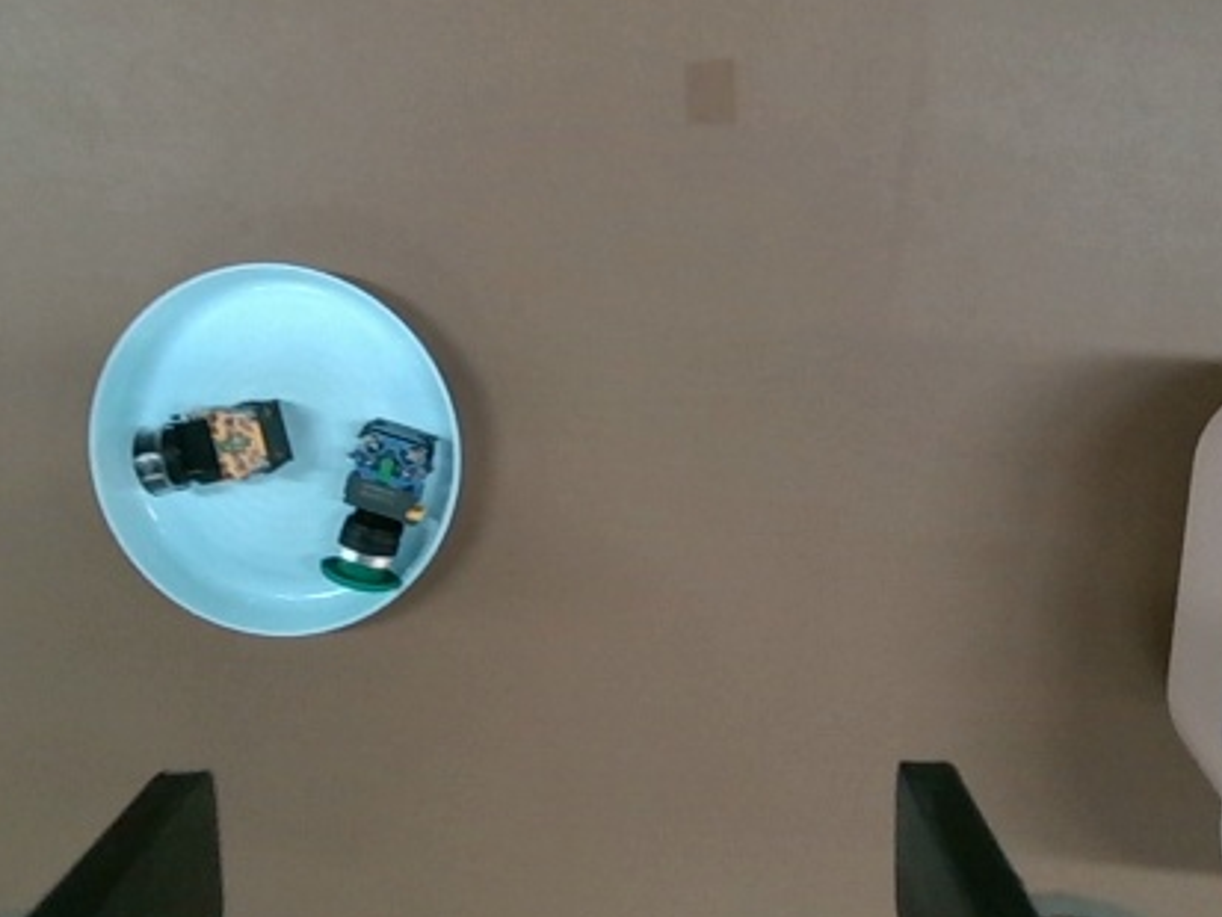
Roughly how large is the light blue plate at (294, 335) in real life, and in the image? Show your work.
Real span ≈ 18.4 cm
Opposite edges: (275, 264), (275, 634)
Apparent span = 634 - 264 = 370 px
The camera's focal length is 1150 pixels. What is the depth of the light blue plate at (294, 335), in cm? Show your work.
Distance from the camera = focal length * real span / apparent span = 1150 * 18.4 / 370 = 57.2 cm
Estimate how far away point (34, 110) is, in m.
0.567
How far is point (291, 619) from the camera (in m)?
0.571
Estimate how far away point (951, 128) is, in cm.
53.8
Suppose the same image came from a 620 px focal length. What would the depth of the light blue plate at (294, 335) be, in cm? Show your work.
Distance from the camera = focal length * real span / apparent span = 620 * 18.4 / 370 = 30.8 cm
